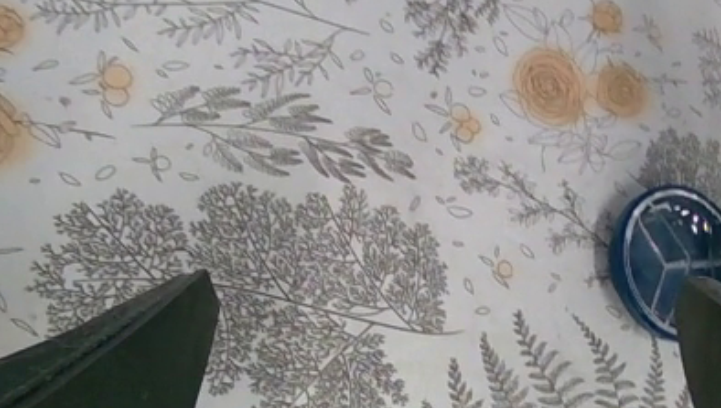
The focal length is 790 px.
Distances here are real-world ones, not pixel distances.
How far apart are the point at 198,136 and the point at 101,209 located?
45mm

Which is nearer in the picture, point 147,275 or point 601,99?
point 147,275

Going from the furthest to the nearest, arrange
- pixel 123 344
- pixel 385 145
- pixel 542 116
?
pixel 542 116 > pixel 385 145 > pixel 123 344

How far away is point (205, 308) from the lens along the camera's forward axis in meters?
0.150

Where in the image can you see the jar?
(674, 262)

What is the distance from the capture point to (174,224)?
0.302 meters

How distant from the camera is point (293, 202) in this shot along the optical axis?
318 millimetres

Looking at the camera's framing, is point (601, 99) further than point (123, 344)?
Yes

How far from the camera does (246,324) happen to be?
30.2 cm

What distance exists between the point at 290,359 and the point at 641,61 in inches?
9.09

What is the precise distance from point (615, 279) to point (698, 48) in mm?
147

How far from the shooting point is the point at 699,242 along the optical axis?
0.362 m

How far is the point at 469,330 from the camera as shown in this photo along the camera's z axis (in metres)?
0.329

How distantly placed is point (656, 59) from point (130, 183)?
26.2cm

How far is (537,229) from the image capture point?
34.9cm

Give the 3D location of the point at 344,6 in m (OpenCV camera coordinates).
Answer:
(-0.006, -0.086, 0.343)

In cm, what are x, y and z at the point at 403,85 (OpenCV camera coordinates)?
(2.0, -5.2, 34.4)

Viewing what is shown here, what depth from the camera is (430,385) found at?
31.9cm
